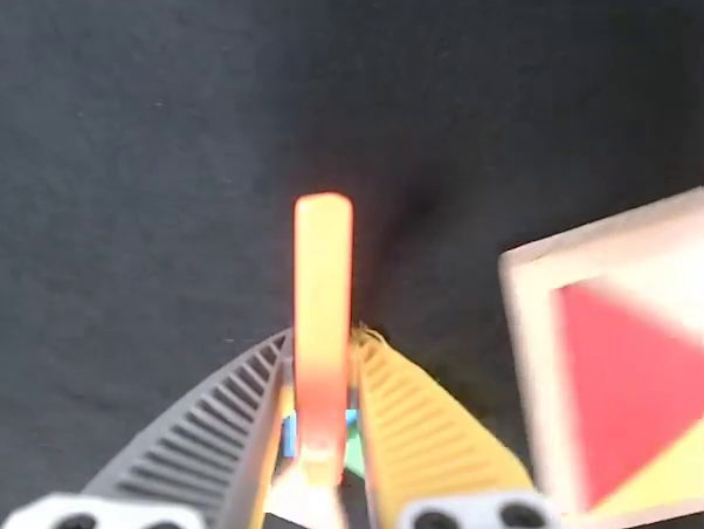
distance camera point <81, 486>

0.159 metres

How far away does point <273, 172> sit from the point where this was shot?

0.114 metres

What's the depth to point <207, 483>?

0.081 metres

Estimate the distance between the camera and point <634, 474>.

0.172 metres

Based on this photo, what's the distance between point <81, 486> and point <273, 172>?

0.118 metres

What's the distance to point <386, 66> from the camera position?

0.105 metres

How far away from the viewer does point <260, 316> sit?

0.133 metres

Tell me the distance between the camera and point <414, 336>.

0.140 metres

